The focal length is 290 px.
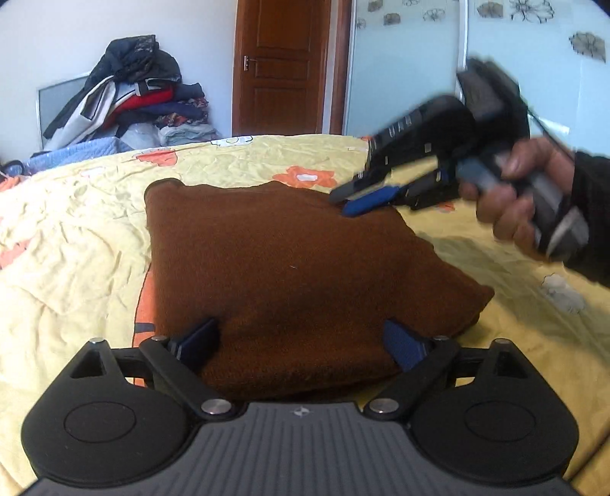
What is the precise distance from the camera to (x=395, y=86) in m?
1.080

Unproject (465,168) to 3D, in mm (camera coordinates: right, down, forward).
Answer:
(120, -63, 178)

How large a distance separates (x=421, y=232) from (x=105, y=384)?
1.004 feet

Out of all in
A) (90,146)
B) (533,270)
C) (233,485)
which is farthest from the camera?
(90,146)

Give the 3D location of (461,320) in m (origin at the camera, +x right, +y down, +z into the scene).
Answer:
(0.099, 0.040, 0.153)

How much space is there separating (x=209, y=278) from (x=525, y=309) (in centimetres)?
25.6

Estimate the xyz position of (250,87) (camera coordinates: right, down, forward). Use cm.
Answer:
(-44.1, -146.3, 217.3)

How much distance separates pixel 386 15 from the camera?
0.954m

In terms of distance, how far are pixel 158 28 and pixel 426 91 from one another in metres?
2.093

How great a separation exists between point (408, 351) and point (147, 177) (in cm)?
45.5

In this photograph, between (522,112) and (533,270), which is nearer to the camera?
(522,112)

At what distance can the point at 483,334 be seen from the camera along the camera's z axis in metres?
0.172

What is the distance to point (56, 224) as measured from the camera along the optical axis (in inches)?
10.35

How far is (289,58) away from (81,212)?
101.20 inches

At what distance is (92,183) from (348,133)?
143.4cm

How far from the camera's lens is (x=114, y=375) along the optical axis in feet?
0.219

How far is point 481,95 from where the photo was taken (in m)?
0.156

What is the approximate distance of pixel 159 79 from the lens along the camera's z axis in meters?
1.437

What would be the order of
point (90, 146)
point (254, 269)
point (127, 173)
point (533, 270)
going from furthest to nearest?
point (90, 146) > point (127, 173) > point (533, 270) > point (254, 269)

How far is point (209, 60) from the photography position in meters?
1.899

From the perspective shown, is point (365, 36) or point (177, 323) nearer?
point (177, 323)

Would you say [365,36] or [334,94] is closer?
[365,36]

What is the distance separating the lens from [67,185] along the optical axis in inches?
14.95
